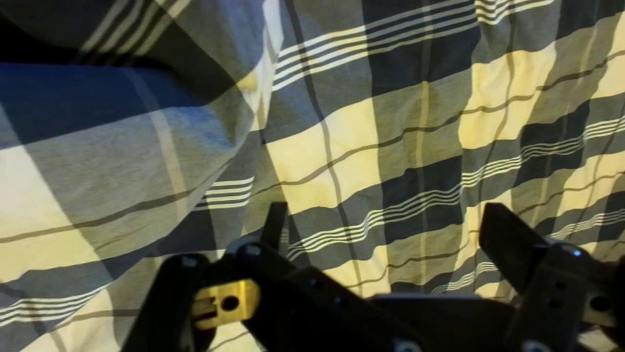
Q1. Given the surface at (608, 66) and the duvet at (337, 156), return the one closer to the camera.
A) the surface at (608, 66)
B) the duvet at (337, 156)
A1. B)

